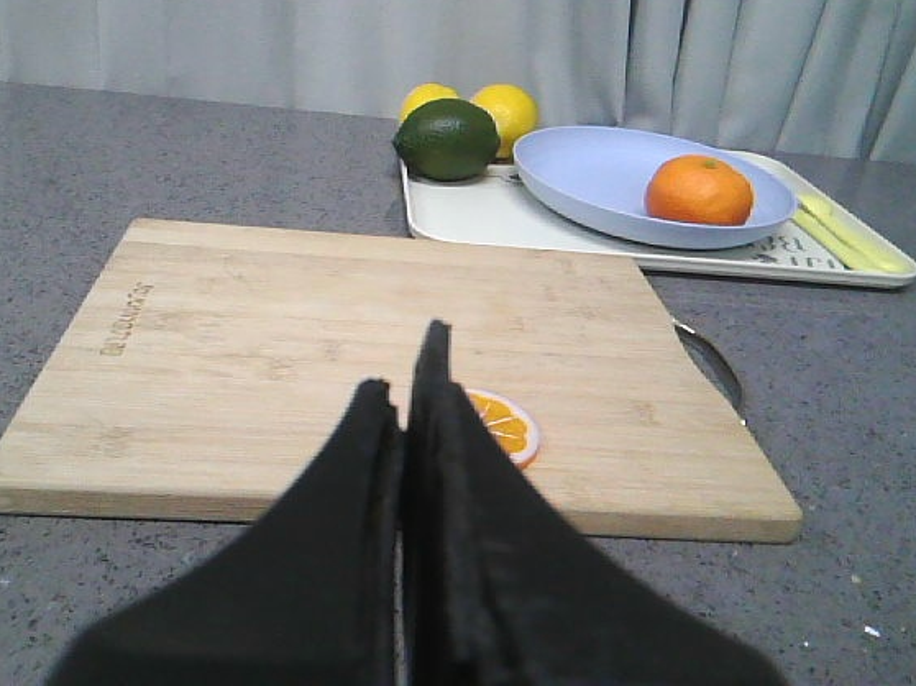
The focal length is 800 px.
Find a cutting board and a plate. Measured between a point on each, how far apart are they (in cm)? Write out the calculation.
Cutting board: pixel (214, 353), depth ≈ 39.3 cm
Plate: pixel (590, 173), depth ≈ 73.5 cm
Offset across the image ≈ 28.4 cm
Depth offset = 73.5 - 39.3 = 34.2 cm
Straight-line distance = sqrt(offset across the image^2 + depth offset^2) = sqrt(28.4^2 + 34.2^2) = 44.5 cm
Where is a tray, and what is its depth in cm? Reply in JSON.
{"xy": [491, 210], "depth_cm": 63.7}
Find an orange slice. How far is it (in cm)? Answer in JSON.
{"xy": [509, 424], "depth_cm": 36.3}
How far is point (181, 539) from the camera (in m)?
0.309
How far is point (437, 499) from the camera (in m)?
0.091
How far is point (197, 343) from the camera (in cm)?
39.8
